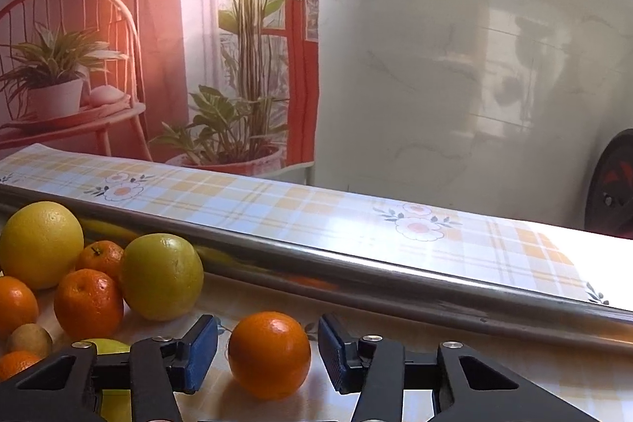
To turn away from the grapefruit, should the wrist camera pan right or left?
Right
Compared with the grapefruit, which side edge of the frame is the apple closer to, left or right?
Right
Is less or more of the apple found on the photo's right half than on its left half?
Less
